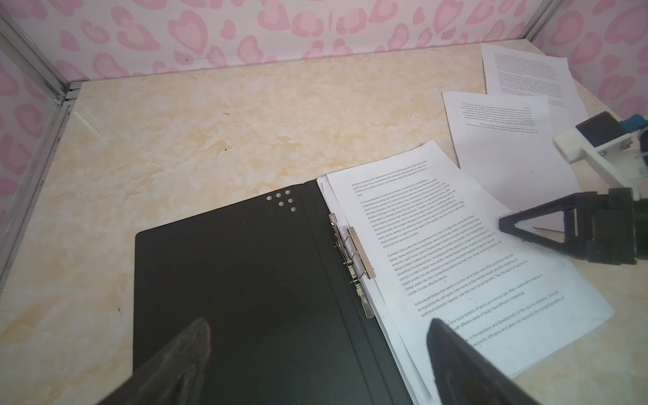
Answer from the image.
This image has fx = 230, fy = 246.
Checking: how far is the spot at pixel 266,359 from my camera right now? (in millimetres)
253 millimetres

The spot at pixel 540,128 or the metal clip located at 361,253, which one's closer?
The metal clip located at 361,253

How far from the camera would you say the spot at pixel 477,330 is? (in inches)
10.9 inches

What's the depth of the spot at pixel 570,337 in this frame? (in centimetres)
27.9 centimetres

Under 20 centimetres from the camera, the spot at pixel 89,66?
No

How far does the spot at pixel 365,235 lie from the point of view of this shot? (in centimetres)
32.9 centimetres

